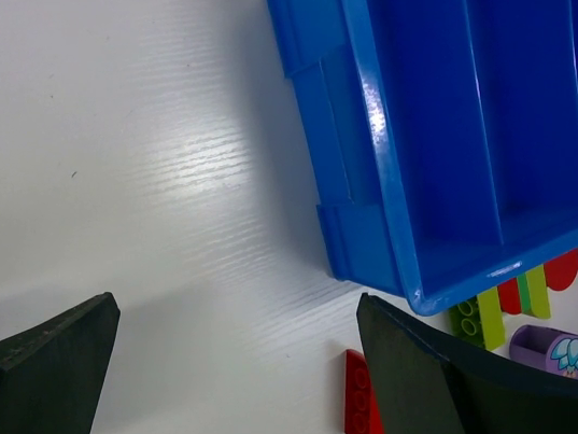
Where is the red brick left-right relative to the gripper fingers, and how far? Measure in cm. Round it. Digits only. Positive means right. +8
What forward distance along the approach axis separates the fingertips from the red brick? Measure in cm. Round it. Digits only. 2
